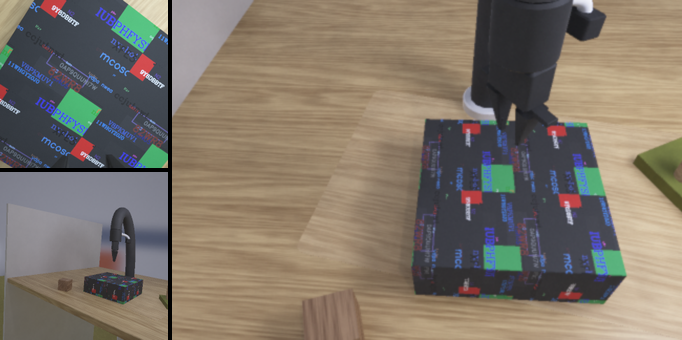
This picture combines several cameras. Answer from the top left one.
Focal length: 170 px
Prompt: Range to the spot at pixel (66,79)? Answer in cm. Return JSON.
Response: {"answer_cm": 20.1}

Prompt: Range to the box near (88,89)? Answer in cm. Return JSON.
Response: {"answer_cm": 20.3}

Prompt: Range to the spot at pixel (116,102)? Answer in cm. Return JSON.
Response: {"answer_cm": 20.5}

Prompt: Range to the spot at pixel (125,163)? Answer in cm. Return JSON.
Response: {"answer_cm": 21.5}

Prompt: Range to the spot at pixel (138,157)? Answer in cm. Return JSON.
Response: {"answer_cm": 21.4}

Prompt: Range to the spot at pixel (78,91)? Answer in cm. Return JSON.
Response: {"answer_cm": 20.3}

